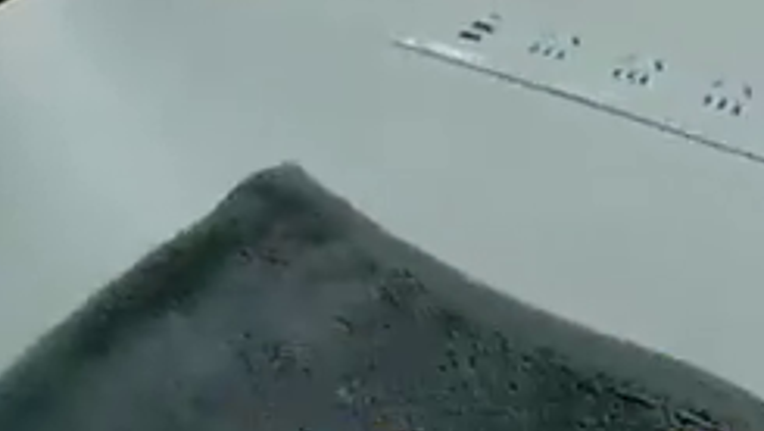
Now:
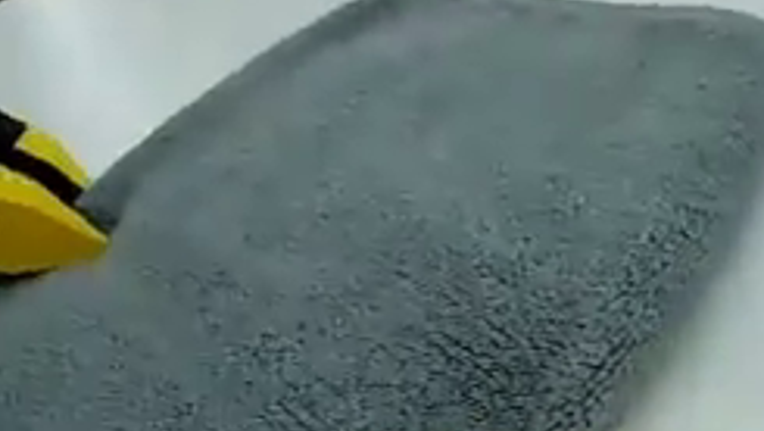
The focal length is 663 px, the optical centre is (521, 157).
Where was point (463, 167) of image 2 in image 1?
out of view
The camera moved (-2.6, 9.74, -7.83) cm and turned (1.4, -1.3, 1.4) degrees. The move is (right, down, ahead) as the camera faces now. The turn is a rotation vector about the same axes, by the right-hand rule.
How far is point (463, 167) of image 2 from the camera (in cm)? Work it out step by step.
In image 1: out of view, so can't triangulate
Depth: about 17.6 cm
